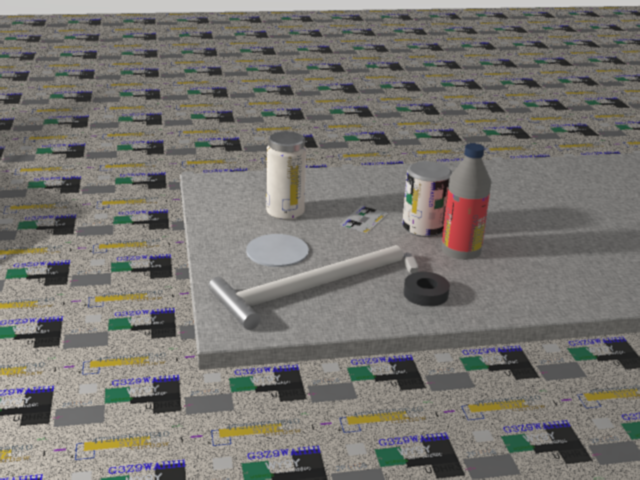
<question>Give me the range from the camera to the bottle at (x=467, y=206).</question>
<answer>roughly 135 centimetres</answer>
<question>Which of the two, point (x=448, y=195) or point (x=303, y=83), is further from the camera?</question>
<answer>point (x=303, y=83)</answer>
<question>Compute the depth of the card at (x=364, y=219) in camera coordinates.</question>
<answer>roughly 151 centimetres</answer>
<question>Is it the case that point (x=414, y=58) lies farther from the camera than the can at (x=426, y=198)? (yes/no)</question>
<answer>yes</answer>
